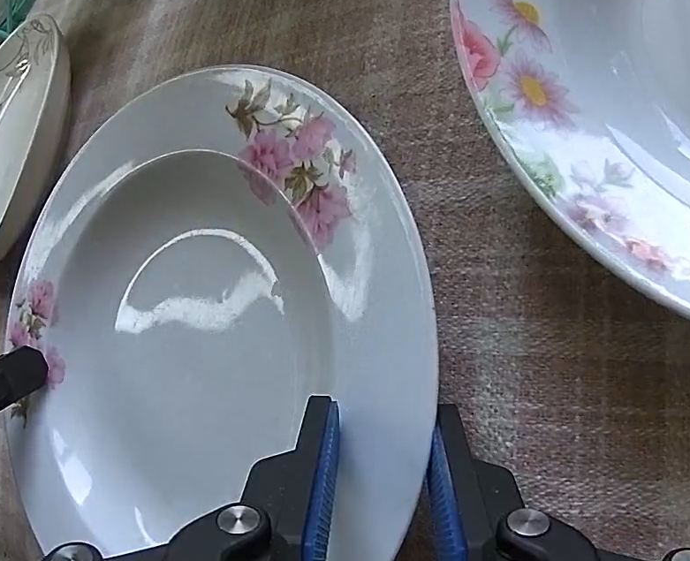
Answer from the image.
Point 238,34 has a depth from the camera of 21.1 centimeters.
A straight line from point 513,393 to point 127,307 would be 14.6 centimeters long.
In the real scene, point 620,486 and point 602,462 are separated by 0.8 centimeters, point to point.
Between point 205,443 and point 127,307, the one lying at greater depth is point 127,307.
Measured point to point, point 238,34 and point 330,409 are 16.6 centimeters apart.
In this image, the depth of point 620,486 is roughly 11.1 centimeters.
